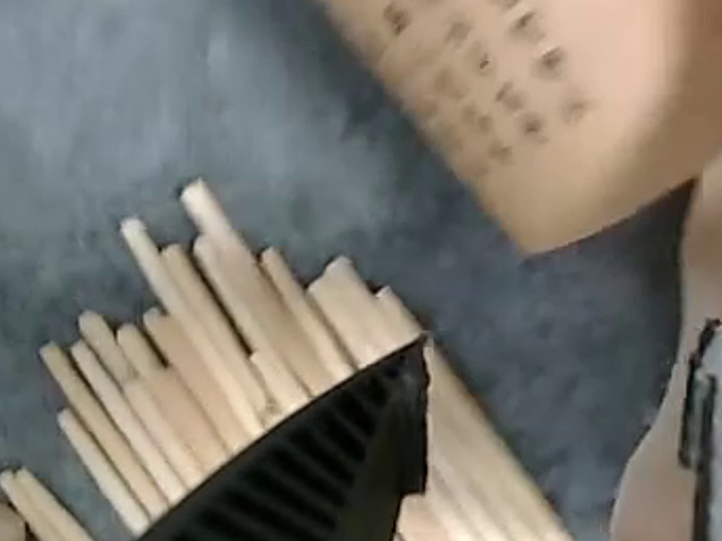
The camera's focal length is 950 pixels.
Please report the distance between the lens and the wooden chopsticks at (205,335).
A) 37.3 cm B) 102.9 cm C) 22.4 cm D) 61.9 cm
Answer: C
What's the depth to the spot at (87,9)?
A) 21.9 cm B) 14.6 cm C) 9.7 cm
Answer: A
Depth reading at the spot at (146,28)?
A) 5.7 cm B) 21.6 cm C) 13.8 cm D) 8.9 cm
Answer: B
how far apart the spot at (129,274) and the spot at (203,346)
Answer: 2.5 cm
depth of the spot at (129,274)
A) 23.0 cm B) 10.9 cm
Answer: A
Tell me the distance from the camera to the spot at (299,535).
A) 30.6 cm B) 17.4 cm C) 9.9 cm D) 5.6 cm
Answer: C
